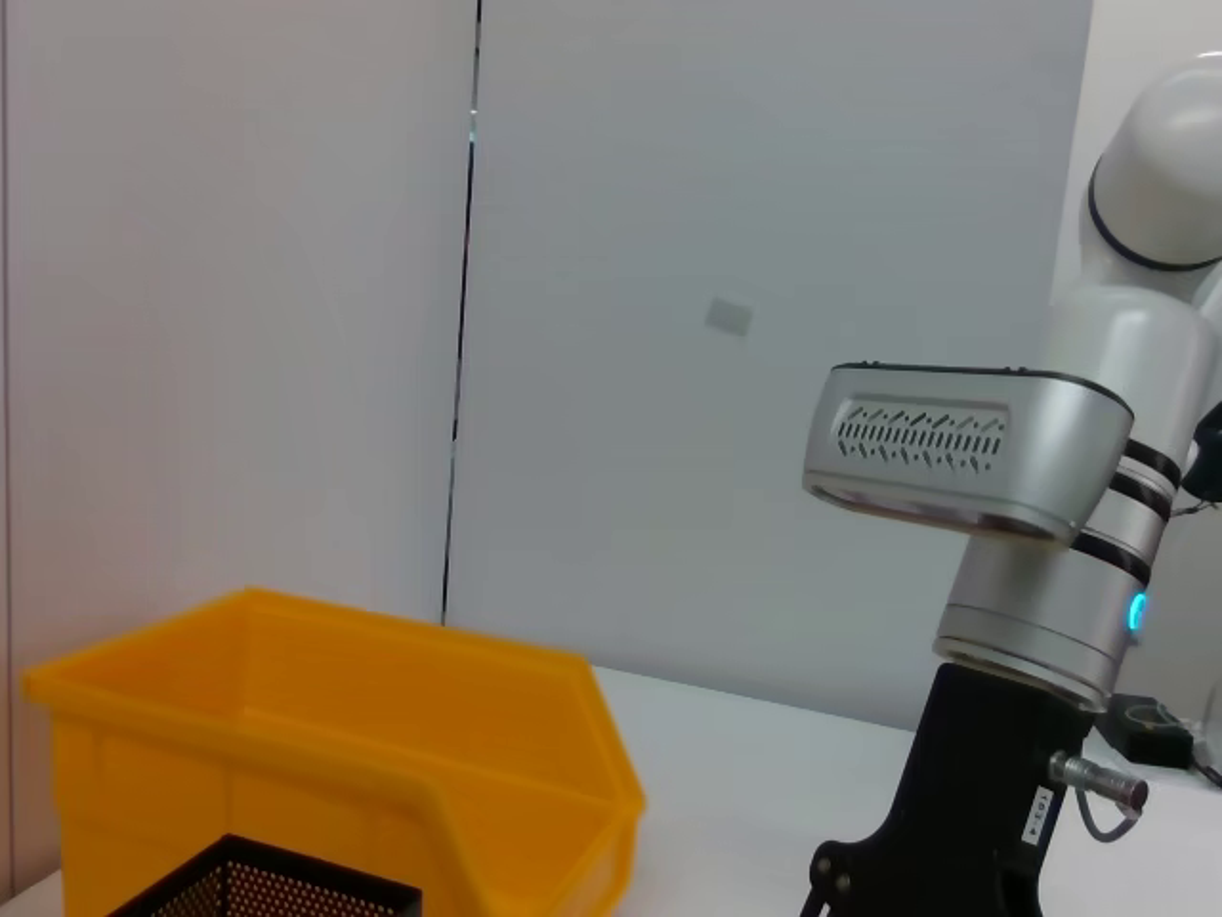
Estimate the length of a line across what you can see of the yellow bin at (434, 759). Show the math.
Physical size ≈ 23.2 cm
Edge pixels: (54, 753), (625, 753)
Size in the image = 625 − 54 = 571 px
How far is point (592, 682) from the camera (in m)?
0.517
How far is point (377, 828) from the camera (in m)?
0.410
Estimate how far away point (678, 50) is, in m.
0.789
